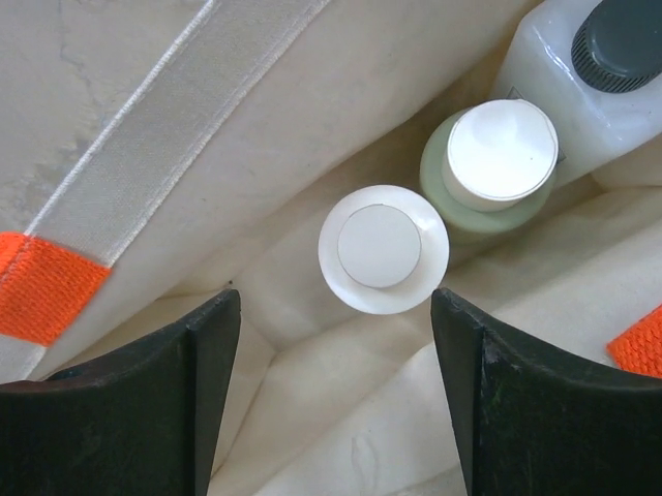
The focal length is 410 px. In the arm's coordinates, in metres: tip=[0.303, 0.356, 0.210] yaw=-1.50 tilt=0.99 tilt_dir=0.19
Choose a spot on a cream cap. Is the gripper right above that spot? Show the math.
Cream cap: pixel (383, 248)
Where the gripper would land: (357, 294)
Gap right in the picture ≈ 0.015 m
Gap up in the picture ≈ 0.021 m
Picture right, in the arm's axes = (cos(yaw), sin(yaw)) = (cos(-1.50), sin(-1.50)) = (0.071, -0.997)
Picture up, in the arm's axes = (-sin(yaw), cos(yaw)) = (0.997, 0.071)
Move = gap right × picture right + gap up × picture up = 0.015 × (0.071, -0.997) + 0.021 × (0.997, 0.071) = (0.022, -0.013) m
Goal = tip + move = (0.303, 0.356) + (0.022, -0.013) = (0.325, 0.343) m
Distance to move = √(0.022² + (-0.013)²) = 0.026 m
Lined up (within 0.02 m)? 0.026 ≥ 0.02, so no
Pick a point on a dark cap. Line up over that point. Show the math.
Dark cap: pixel (627, 41)
Where the gripper would land: (357, 294)
Gap right in the picture ≈ 0.110 m
Gap up in the picture ≈ 0.095 m
Picture right, in the arm's axes = (cos(yaw), sin(yaw)) = (cos(-1.50), sin(-1.50)) = (0.071, -0.997)
Picture up, in the arm's axes = (-sin(yaw), cos(yaw)) = (0.997, 0.071)
Move = gap right × picture right + gap up × picture up = 0.110 × (0.071, -0.997) + 0.095 × (0.997, 0.071) = (0.103, -0.103) m
Goal = tip + move = (0.303, 0.356) + (0.103, -0.103) = (0.406, 0.253) m
Distance to move = √(0.103² + (-0.103)²) = 0.146 m
Already lined up (within 0.02 m)? 0.146 ≥ 0.02, so no
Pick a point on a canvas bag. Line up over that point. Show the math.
Canvas bag: pixel (341, 93)
Where the gripper would land: (357, 294)
Gap right in the picture ≈ -0.001 m
Gap up in the picture ≈ 0.086 m
Picture right, in the arm's axes = (cos(yaw), sin(yaw)) = (cos(-1.50), sin(-1.50)) = (0.071, -0.997)
Picture up, in the arm's axes = (-sin(yaw), cos(yaw)) = (0.997, 0.071)
Move = gap right × picture right + gap up × picture up = -0.001 × (0.071, -0.997) + 0.086 × (0.997, 0.071) = (0.086, 0.007) m
Goal = tip + move = (0.303, 0.356) + (0.086, 0.007) = (0.389, 0.363) m
Distance to move = √(0.086² + 0.007²) = 0.086 m
Already lined up (within 0.02 m)? 0.086 ≥ 0.02, so no
